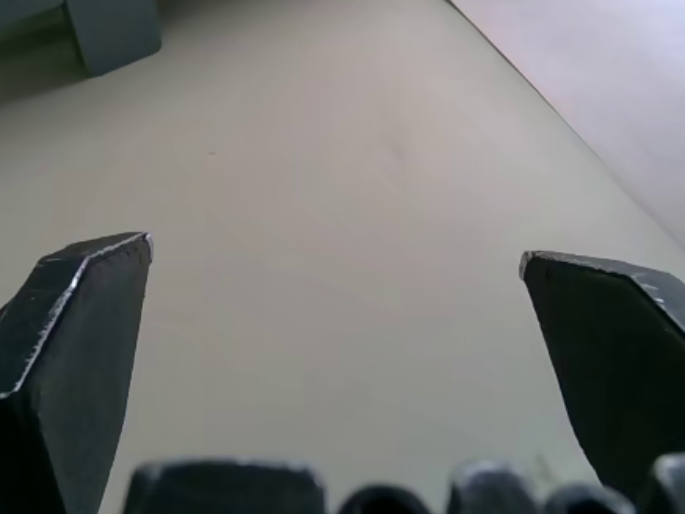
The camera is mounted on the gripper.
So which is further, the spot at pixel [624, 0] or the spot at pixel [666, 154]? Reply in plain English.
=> It's the spot at pixel [624, 0].
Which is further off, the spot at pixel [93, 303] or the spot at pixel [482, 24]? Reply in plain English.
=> I think the spot at pixel [482, 24].
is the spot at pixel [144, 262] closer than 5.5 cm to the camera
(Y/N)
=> N
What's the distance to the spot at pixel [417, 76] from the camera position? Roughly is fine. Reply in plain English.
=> The spot at pixel [417, 76] sits about 32 cm away.
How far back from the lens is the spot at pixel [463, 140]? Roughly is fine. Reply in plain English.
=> 29 cm from the camera.
